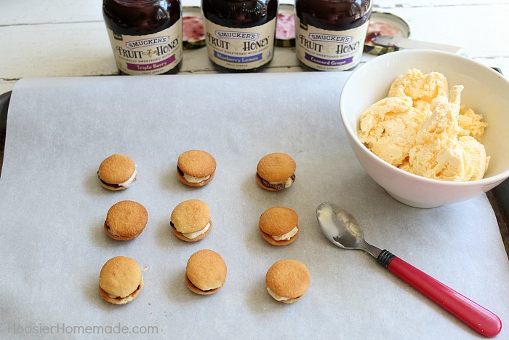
- width of the metal tin lid at pixel (x=385, y=29) in scene: 58mm
- object length the jam filling between cookie at pixel (x=275, y=186): 31mm
- the scoop of ice cream at pixel (x=427, y=129) width estimate: 114mm
- the mini ice cream sandwich at pixel (x=120, y=280)_width: 38mm
